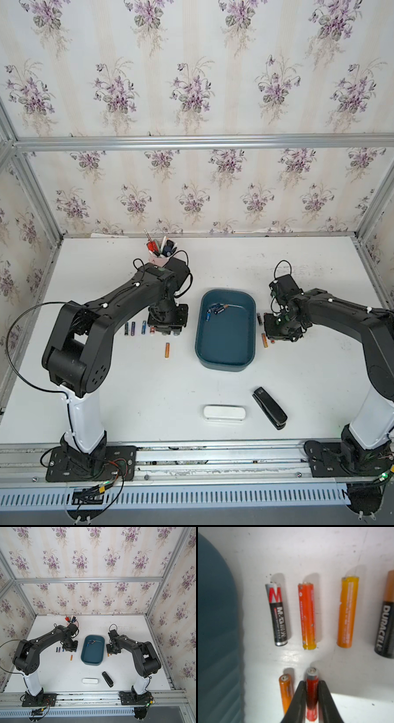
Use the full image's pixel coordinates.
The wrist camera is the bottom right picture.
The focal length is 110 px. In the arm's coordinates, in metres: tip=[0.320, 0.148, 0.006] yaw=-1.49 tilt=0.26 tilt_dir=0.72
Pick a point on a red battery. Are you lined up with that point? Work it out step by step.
Red battery: at (311, 694)
Spot straight below the gripper: (309, 687)
Error right in the picture: about 0.003 m
Error up in the picture: about 0.001 m
Picture right, in the arm's axes = (cos(yaw), sin(yaw)) = (cos(-1.49), sin(-1.49)) = (0.081, -0.997)
Picture up, in the arm's axes = (-sin(yaw), cos(yaw)) = (0.997, 0.081)
Move = error right * picture right + error up * picture up = 0.003 * (0.081, -0.997) + 0.001 * (0.997, 0.081) = (0.001, -0.003) m
Target = tip + move = (0.320, 0.148) + (0.001, -0.003) = (0.321, 0.145) m
Distance to move = sqrt(0.001^2 + (-0.003)^2) = 0.003 m
Lined up (within 0.02 m)? 0.003 < 0.02, so yes
